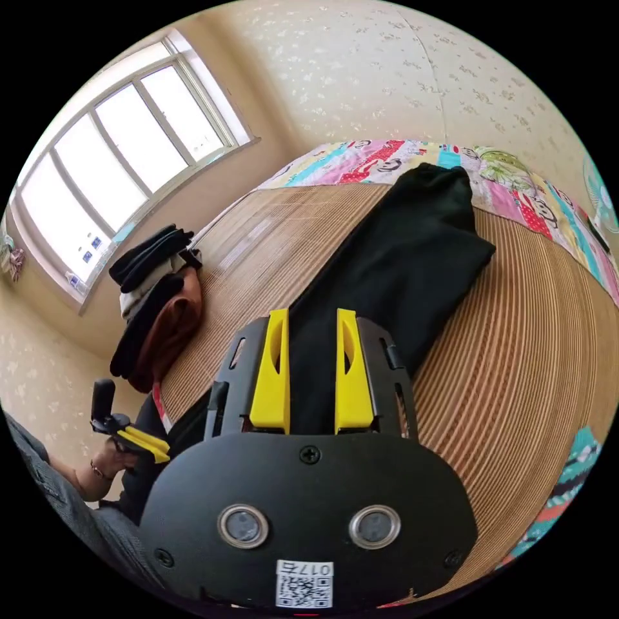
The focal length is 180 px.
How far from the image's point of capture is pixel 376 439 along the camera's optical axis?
47 millimetres

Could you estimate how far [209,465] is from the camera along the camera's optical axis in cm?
3.9

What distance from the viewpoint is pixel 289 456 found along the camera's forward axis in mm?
44

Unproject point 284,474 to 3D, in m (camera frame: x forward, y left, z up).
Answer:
(0.040, 0.007, -0.044)

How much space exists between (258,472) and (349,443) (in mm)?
28

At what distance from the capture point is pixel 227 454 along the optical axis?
43 mm

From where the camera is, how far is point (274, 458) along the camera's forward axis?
43mm

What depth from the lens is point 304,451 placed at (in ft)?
0.152

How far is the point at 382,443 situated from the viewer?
46 millimetres

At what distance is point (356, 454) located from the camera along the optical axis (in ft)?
0.145

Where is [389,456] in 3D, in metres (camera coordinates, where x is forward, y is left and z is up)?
(0.043, -0.024, -0.042)

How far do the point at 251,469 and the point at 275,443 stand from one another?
0.43 inches

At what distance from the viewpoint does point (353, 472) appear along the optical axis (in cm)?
4.0

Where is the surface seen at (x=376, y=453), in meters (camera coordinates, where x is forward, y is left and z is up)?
(0.044, -0.020, -0.041)
